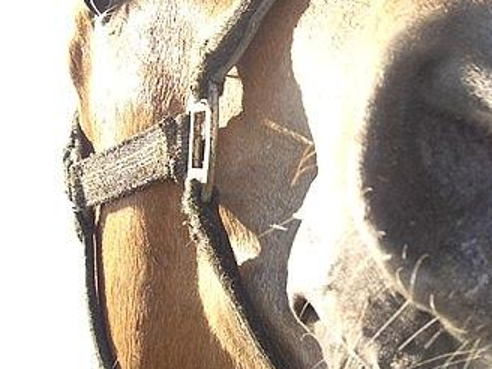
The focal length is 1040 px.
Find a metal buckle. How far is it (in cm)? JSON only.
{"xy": [203, 140], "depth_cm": 54.6}
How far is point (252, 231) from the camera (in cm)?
52.1
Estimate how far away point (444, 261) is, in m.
0.390
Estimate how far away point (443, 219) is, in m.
0.395
